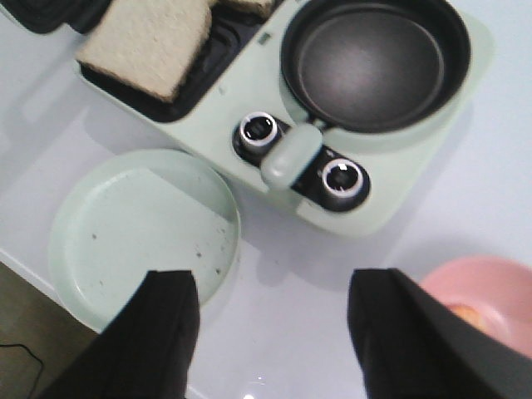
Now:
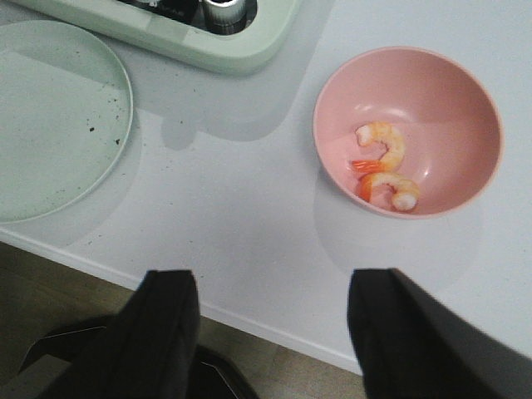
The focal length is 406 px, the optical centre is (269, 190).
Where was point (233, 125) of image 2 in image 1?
[322, 275]
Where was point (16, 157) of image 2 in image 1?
[133, 268]
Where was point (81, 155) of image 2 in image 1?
hidden
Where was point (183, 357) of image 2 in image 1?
on the gripper
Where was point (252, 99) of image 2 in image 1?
[344, 252]
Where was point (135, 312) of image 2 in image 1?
on the gripper
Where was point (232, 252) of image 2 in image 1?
out of view
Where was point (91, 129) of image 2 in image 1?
[198, 254]
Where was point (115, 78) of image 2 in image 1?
[226, 209]
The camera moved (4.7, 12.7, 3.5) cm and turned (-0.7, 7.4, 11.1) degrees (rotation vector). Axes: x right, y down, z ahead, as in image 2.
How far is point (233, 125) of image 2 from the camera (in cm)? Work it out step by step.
In image 1: (322, 275)
Lens distortion: small
Without the rotation = (322, 275) rotated by (0.7, -7.4, -11.1) degrees = (284, 262)
Parallax in y = 262 - 125 = 137 px
Pixels from centre = 262 - 190 = 72 px
Depth = (focal length * move down - pixels from centre * move ahead) / parallax = (406 * 12.7 - 72 * 3.5) / 137 = (5156.2 - 252) / 137 = 4904.2 / 137 = 35.8 cm
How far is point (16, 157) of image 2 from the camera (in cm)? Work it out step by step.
In image 1: (133, 268)
Lens distortion: small
Without the rotation = (133, 268) rotated by (0.7, -7.4, -11.1) degrees = (91, 298)
Parallax in y = 298 - 157 = 141 px
Pixels from centre = 298 - 190 = 108 px
Depth = (focal length * move down - pixels from centre * move ahead) / parallax = (406 * 12.7 - 108 * 3.5) / 141 = (5156.2 - 378) / 141 = 4778.2 / 141 = 33.9 cm
